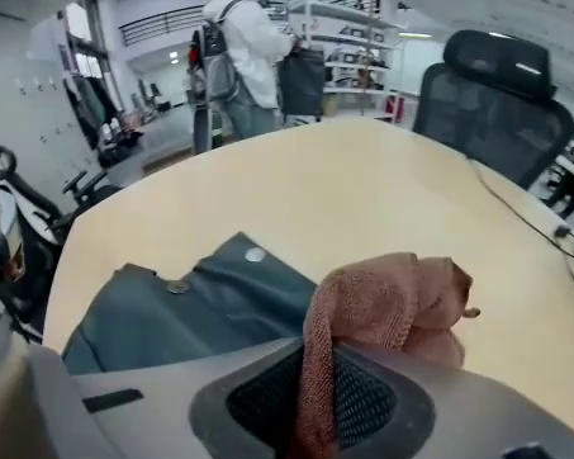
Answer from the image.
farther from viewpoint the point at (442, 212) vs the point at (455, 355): the point at (442, 212)
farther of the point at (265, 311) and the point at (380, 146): the point at (380, 146)
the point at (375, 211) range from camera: 23.1 centimeters
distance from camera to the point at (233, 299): 16.3 centimeters
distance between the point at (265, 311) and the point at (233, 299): 3.2 centimeters
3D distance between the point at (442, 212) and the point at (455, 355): 18.1 centimeters
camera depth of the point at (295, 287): 16.3 centimeters
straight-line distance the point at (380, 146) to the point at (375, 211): 23.6 centimeters
